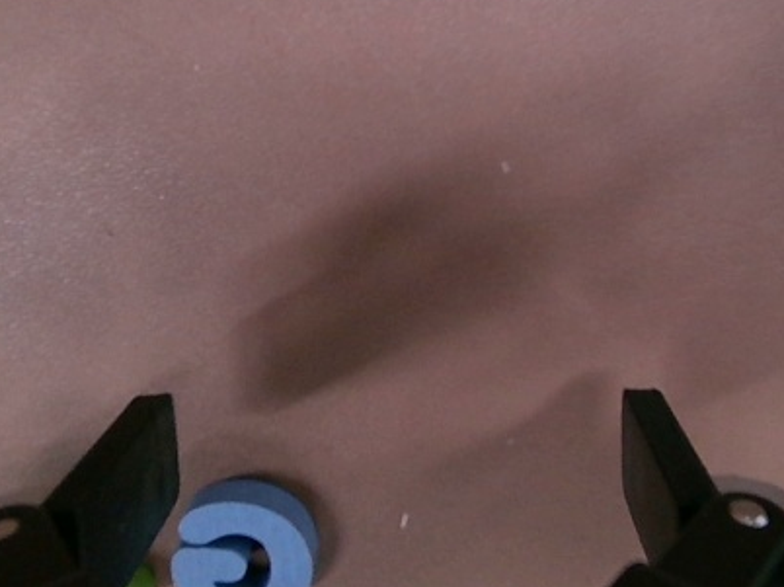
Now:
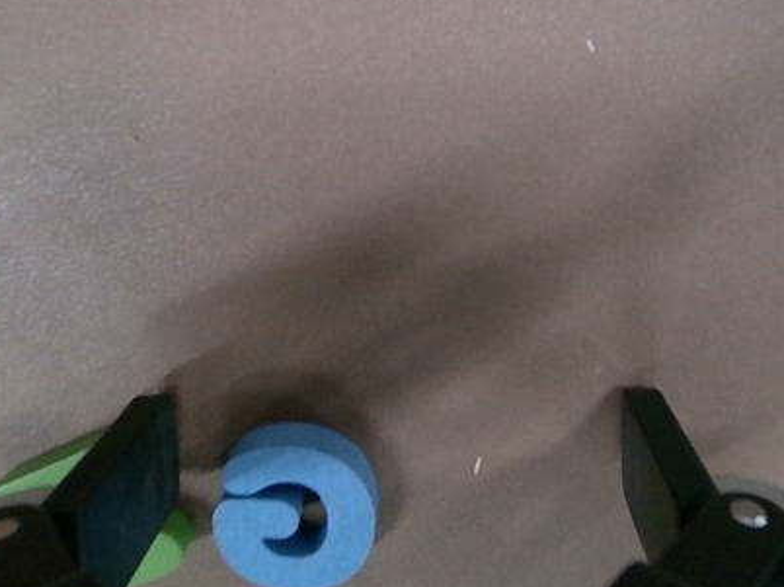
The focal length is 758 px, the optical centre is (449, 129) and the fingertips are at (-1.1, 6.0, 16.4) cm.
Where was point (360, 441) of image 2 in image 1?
[304, 496]
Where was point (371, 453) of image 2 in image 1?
[313, 506]
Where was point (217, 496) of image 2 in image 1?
[175, 546]
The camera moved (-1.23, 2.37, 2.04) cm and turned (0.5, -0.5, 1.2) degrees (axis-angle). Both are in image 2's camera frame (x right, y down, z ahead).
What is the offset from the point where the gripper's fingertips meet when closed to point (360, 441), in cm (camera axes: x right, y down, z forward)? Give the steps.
In image 1: (304, 496)
Lens distortion: small
Corrected for the turn = (304, 496) rotated by (-0.5, 0.5, -1.2) degrees = (318, 507)
Shift in y = 507 - 441 = 66 px
Pixels from centre = 507 - 129 = 378 px
Depth = (focal length * move down - pixels from centre * move ahead) / shift = (758 * 2.37 - 378 * 2.04) / 66 = (1796.46 - 771.12) / 66 = 1025.34 / 66 = 15.5 cm
Right of the camera = (x - centre x) * depth / focal length = (360 - 449) * 15.5 / 758 = -1.8 cm
Down from the camera = (y - centre y) * depth / focal length = (441 - 129) * 15.5 / 758 = 6.4 cm
Offset = (right, down, depth) - fingertips = (-1.8, 6.4, 15.5) - (-1.1, 6.0, 16.4) = (-0.7, 0.4, -0.9) cm
Between the fingers? yes
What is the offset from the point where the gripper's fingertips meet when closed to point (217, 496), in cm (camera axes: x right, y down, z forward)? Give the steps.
In image 1: (175, 546)
Lens distortion: small
Corrected for the turn = (175, 546) rotated by (-0.5, 0.5, -1.2) degrees = (190, 559)
Shift in y = 559 - 496 = 63 px
Pixels from centre = 559 - 129 = 430 px
Depth = (focal length * move down - pixels from centre * move ahead) / shift = (758 * 2.37 - 430 * 2.04) / 63 = (1796.46 - 877.2) / 63 = 919.26 / 63 = 14.6 cm
Right of the camera = (x - centre x) * depth / focal length = (217 - 449) * 14.6 / 758 = -4.5 cm
Down from the camera = (y - centre y) * depth / focal length = (496 - 129) * 14.6 / 758 = 7.1 cm
Offset = (right, down, depth) - fingertips = (-4.5, 7.1, 14.6) - (-1.1, 6.0, 16.4) = (-3.4, 1.1, -1.8) cm
Between the fingers? maybe
